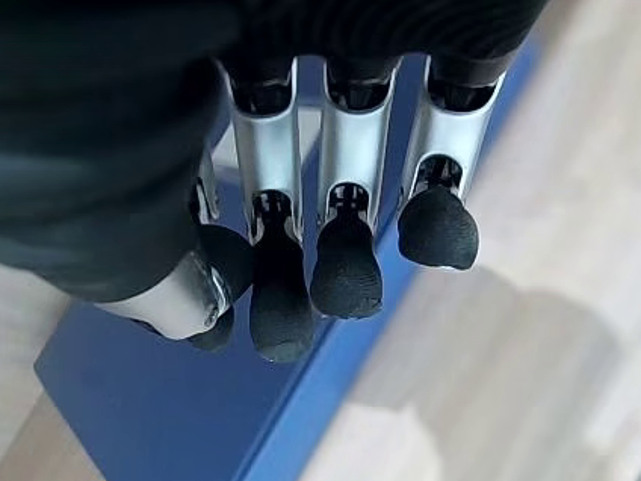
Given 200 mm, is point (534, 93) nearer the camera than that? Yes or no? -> no
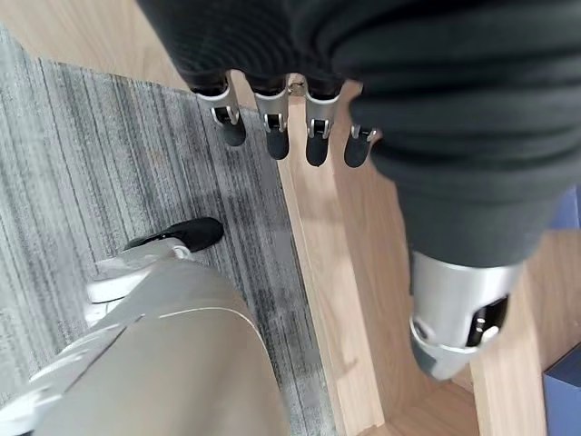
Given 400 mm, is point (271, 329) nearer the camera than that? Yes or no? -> no
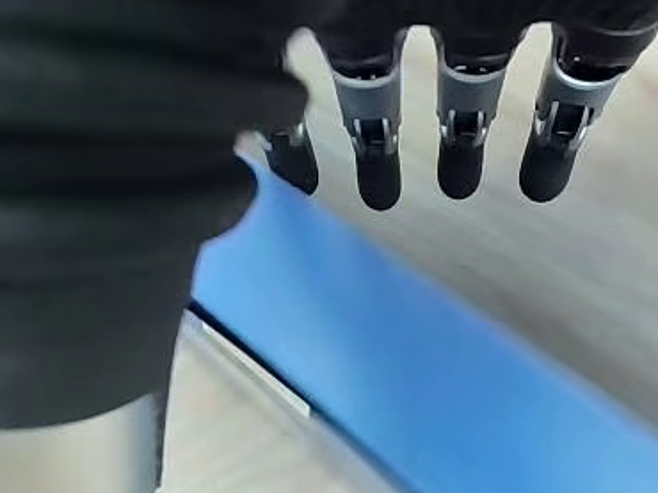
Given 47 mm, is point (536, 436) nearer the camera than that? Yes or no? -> no
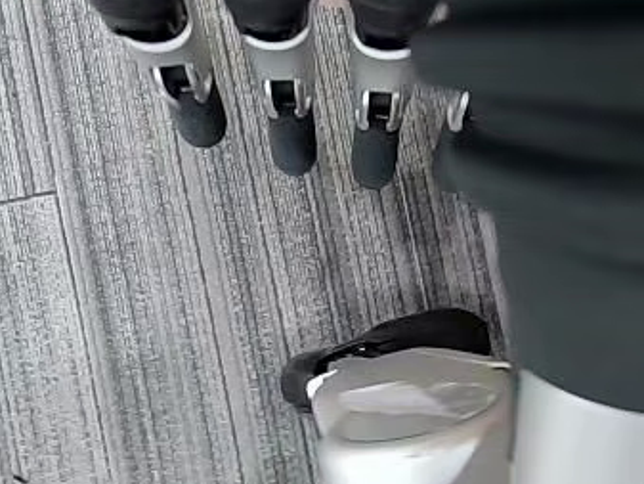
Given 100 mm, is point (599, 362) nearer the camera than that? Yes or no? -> yes
